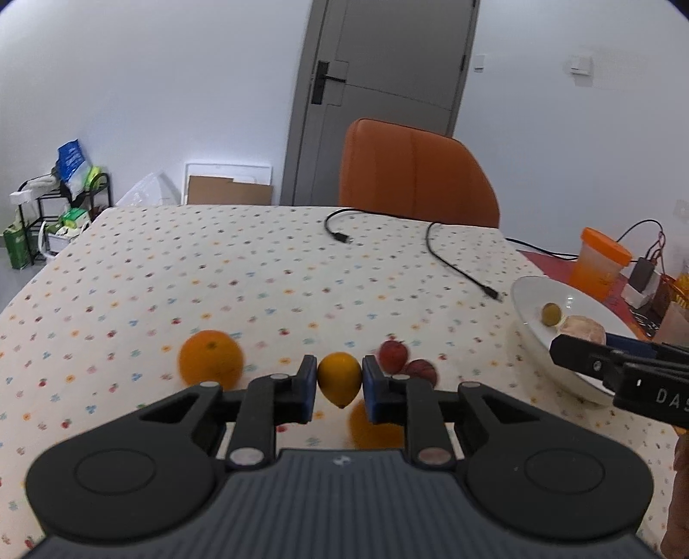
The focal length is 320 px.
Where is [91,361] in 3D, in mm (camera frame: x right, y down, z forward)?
(-184, 55, 177)

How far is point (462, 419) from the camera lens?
87 mm

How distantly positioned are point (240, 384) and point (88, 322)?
0.150 meters

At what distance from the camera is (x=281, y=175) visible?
1.599 m

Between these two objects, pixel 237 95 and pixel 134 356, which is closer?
pixel 134 356

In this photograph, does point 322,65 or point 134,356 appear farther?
point 322,65

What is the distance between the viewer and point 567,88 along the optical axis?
78.3 centimetres

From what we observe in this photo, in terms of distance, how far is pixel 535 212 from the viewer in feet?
3.460

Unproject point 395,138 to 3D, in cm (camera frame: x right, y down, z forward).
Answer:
(11.6, -31.9, 63.2)

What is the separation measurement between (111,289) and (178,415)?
0.797 ft

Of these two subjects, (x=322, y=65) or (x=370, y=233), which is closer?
(x=370, y=233)

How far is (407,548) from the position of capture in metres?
0.036

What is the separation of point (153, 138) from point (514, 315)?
5.720 ft

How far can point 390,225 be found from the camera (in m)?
0.492

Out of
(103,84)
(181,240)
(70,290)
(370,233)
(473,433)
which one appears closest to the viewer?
(473,433)

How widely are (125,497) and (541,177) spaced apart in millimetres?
1346

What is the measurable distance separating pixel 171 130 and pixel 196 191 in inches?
14.35

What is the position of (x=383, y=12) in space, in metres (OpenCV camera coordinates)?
(0.214, -1.403, 1.177)

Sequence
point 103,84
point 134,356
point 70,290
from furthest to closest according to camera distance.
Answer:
point 103,84, point 70,290, point 134,356

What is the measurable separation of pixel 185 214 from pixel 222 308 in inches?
8.97

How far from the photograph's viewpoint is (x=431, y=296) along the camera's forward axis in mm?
336

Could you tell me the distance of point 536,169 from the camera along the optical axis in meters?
1.030

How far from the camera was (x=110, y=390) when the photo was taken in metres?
0.165
